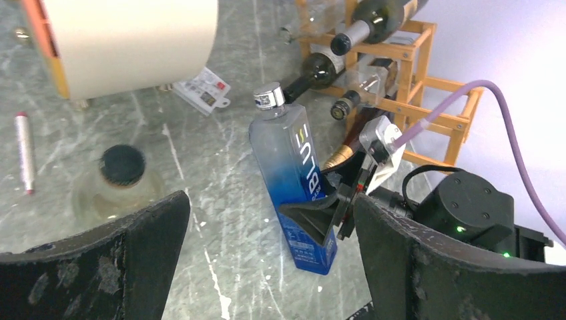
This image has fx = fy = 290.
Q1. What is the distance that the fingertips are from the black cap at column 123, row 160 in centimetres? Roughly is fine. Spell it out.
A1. eleven centimetres

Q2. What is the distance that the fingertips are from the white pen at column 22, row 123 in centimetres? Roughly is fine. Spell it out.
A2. forty-one centimetres

